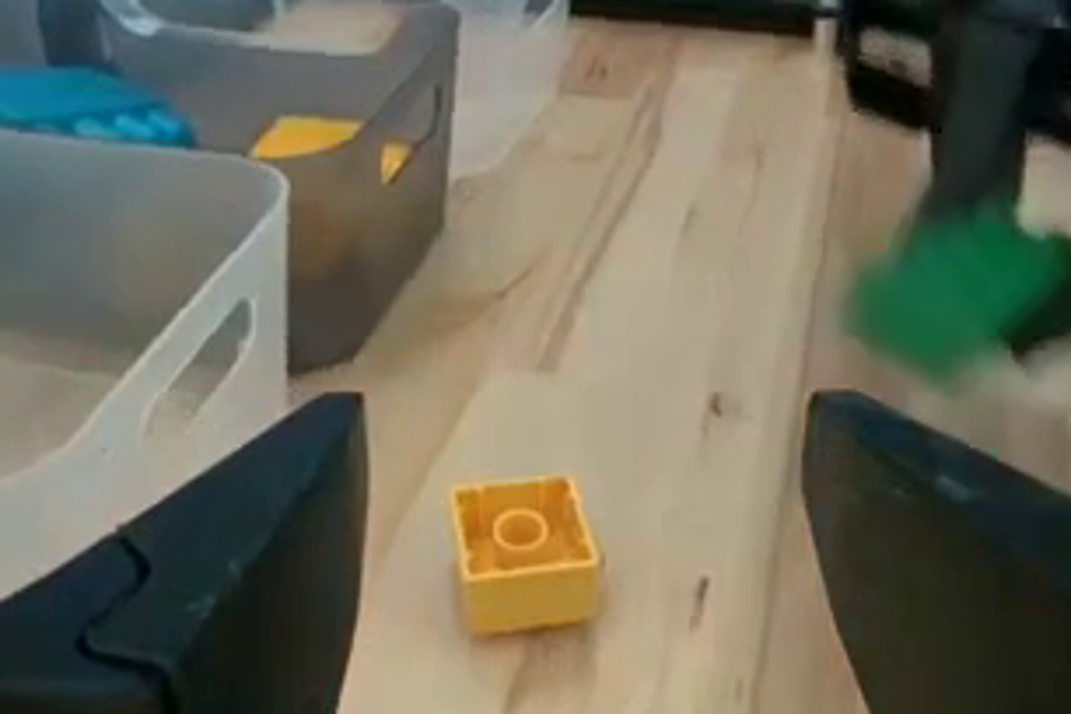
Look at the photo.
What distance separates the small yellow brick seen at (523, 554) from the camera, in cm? 27.1 cm from the camera.
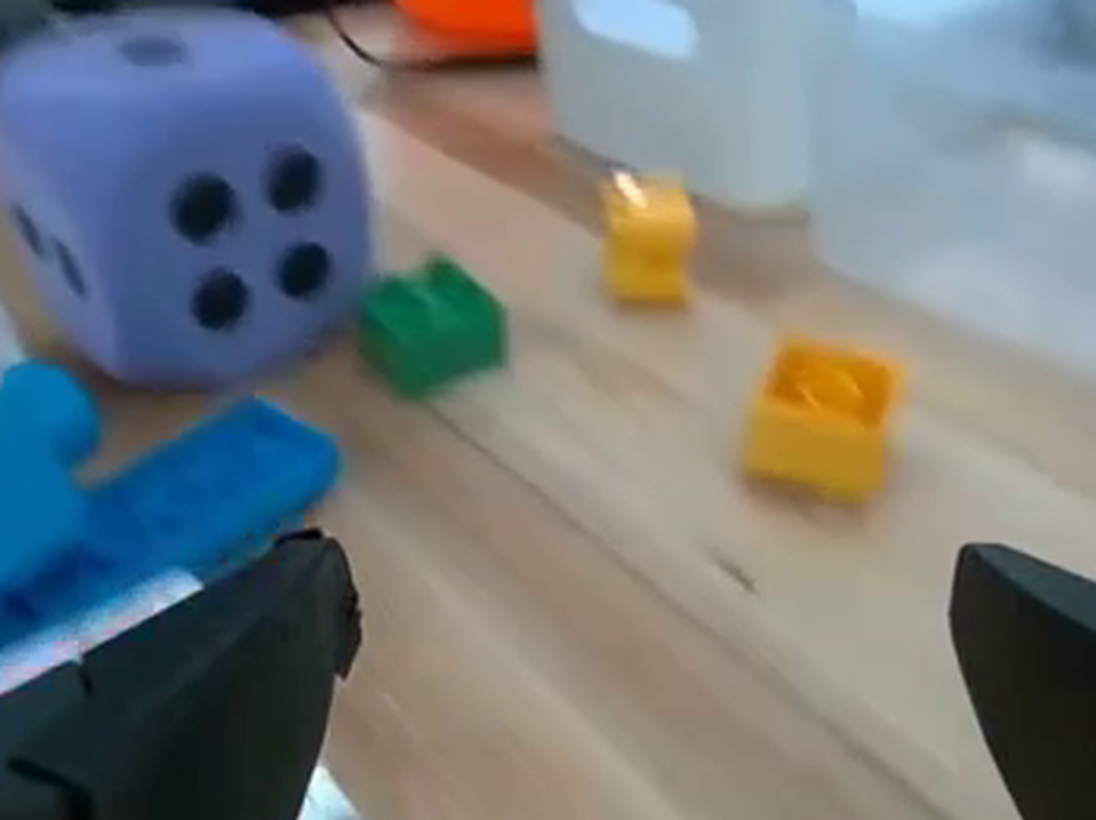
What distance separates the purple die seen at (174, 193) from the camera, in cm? 24.8 cm from the camera.
